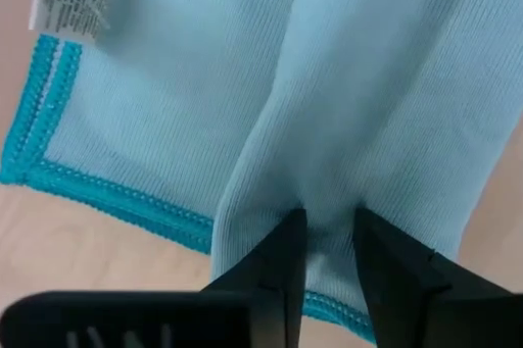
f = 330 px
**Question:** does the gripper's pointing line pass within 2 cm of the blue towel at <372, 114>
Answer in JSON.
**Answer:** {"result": false}

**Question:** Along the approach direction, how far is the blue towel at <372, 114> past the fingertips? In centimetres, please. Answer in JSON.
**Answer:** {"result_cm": 0.5}

